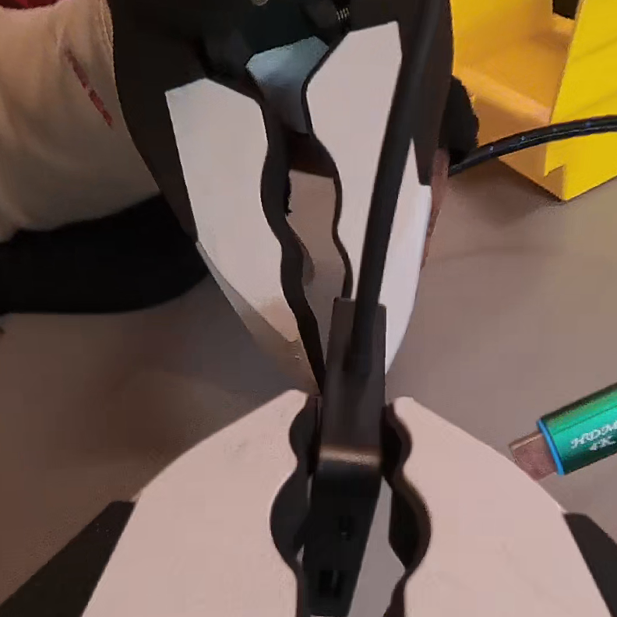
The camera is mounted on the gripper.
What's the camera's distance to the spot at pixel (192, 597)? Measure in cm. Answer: approximately 7.4 centimetres
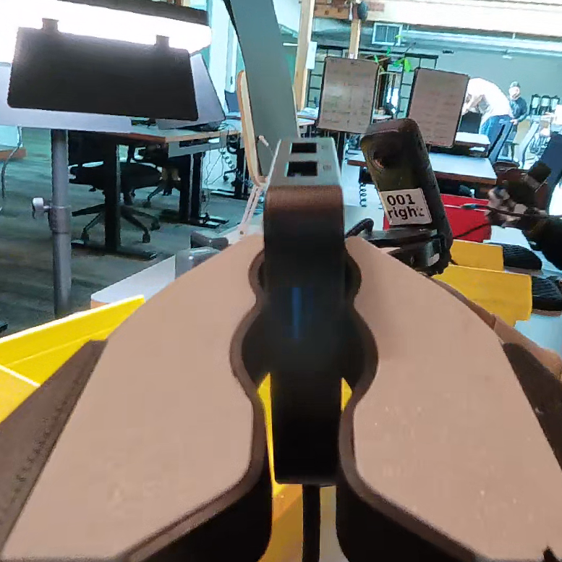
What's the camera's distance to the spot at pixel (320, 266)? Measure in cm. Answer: approximately 10.2 centimetres
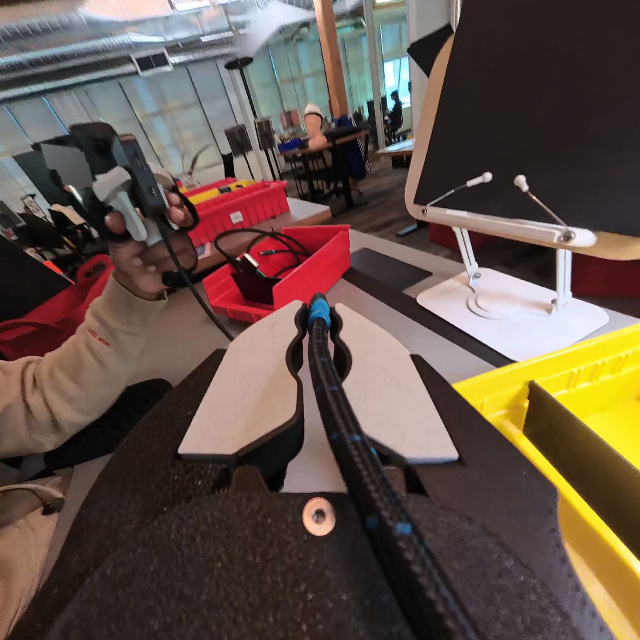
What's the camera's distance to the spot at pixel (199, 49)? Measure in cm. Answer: approximately 492.9 centimetres
